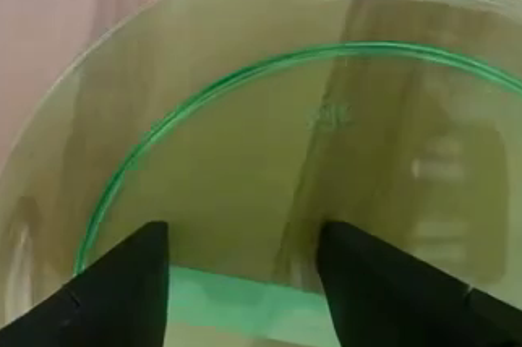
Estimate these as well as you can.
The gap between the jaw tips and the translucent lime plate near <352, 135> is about 3cm.
